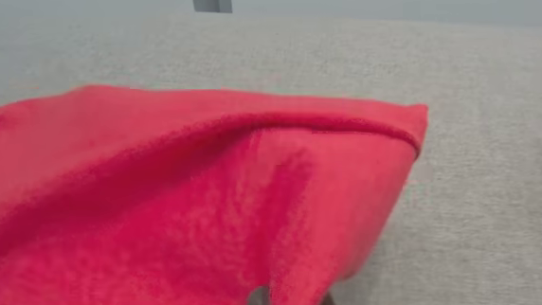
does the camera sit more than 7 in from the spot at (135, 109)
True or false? false
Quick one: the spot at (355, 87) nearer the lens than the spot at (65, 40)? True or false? true
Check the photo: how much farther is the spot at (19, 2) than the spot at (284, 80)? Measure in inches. The gap is 19.0 in.
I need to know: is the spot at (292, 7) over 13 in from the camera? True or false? true
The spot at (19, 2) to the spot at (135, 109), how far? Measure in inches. Around 28.5 in.
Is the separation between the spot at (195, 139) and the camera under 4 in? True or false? false
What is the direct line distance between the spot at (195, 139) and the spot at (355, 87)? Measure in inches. Best guess: 6.0 in.
